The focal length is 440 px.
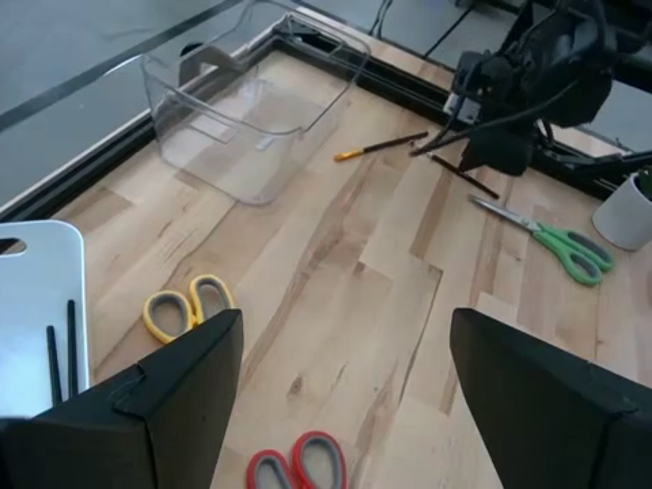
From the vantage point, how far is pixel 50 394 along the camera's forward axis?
0.306m

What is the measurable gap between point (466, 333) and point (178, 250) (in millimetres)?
360

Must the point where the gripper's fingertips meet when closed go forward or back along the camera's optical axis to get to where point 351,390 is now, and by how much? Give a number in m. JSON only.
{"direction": "forward", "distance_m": 0.261}

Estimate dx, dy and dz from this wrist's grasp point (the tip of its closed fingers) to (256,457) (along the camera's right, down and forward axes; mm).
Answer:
(-57, 134, 205)

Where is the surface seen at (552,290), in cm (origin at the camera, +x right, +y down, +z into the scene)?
(25.7, 5.2, 50.8)

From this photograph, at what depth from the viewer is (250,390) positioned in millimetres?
349

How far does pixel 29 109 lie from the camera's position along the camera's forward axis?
1.678 meters

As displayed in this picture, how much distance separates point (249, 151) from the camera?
422 mm

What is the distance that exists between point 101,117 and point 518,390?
199.9 centimetres

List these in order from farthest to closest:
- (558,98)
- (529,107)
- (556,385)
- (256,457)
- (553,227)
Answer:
(553,227) → (529,107) → (558,98) → (256,457) → (556,385)

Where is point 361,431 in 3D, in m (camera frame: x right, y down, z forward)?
(0.028, 0.150, 0.351)

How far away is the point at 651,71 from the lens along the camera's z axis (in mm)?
910

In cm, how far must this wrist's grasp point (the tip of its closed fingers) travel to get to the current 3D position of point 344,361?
28.9

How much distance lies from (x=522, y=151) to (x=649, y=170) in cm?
24.0

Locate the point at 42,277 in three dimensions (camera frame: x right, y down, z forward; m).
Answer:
(-0.224, 0.026, 0.337)

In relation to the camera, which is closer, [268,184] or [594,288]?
[268,184]

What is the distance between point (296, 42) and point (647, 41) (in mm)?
468

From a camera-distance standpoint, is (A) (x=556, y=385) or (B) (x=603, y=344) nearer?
(A) (x=556, y=385)

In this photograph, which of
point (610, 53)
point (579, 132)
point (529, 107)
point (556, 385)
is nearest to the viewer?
point (556, 385)

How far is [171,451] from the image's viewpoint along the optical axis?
0.064 m

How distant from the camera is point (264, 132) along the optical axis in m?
0.396

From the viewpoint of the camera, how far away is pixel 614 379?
0.231ft

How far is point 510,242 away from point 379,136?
0.734 feet

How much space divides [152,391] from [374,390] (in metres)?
0.336

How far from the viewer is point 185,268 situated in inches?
15.92

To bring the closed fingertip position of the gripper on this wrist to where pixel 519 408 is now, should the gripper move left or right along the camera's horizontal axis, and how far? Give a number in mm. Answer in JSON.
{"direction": "right", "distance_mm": 29}

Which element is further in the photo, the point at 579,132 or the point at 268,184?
the point at 579,132
